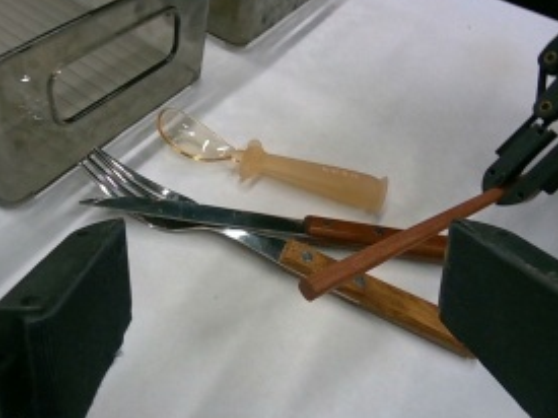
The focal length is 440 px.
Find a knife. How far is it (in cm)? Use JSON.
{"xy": [323, 230], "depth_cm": 21.5}
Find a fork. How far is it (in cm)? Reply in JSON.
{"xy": [390, 303], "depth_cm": 19.8}
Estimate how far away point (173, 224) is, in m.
0.21
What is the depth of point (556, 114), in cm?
20.6
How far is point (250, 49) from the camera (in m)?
0.32
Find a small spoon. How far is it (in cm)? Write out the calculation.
Location: (350, 187)
Edge pixels: (157, 127), (382, 201)
Size in the image = √((382 - 157)² + (201 - 127)²) = 237 px
True size ≈ 13.3 cm
Distance from the camera = focal length × true size / size in the image = 440 × 13.3 / 237 = 24.7 cm
